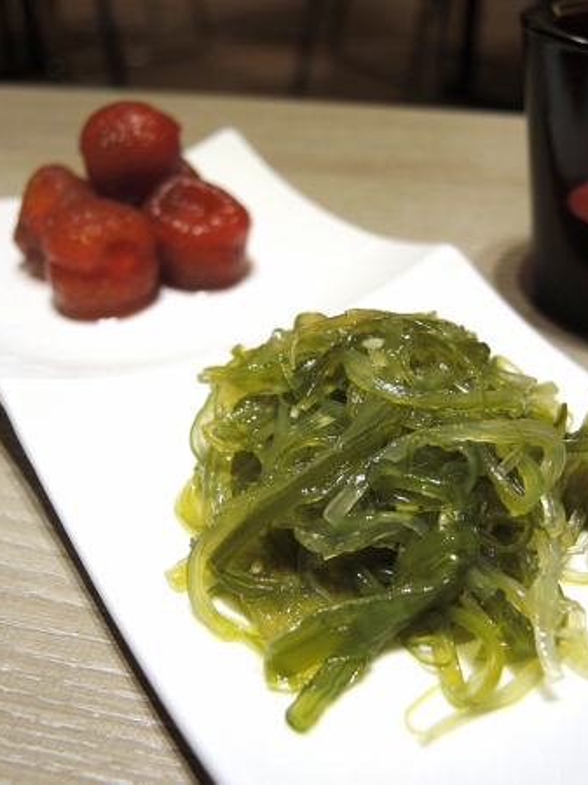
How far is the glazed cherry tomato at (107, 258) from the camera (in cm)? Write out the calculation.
Edges: (95, 196), (95, 320)
Actual size ≈ 2.7 cm
Apparent size = 320 - 196 = 124 px
Focal length ≈ 850 px
Distance from the camera = focal length * actual size / apparent size = 850 * 2.7 / 124 = 18.5 cm
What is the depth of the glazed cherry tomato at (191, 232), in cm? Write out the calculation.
Edges: (196, 177), (196, 290)
Actual size ≈ 2.7 cm
Apparent size = 290 - 177 = 113 px
Distance from the camera = focal length * actual size / apparent size = 850 * 2.7 / 113 = 20.3 cm
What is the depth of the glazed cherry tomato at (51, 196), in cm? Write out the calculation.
Edges: (83, 178), (28, 269)
Actual size ≈ 2.6 cm
Apparent size = sqrt((83 - 28)^2 + (269 - 178)^2) = 106 px
Distance from the camera = focal length * actual size / apparent size = 850 * 2.6 / 106 = 20.8 cm
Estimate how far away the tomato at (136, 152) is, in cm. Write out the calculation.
Edges: (133, 100), (133, 205)
Actual size ≈ 2.5 cm
Apparent size = 205 - 100 = 105 px
Distance from the camera = focal length * actual size / apparent size = 850 * 2.5 / 105 = 20.2 cm
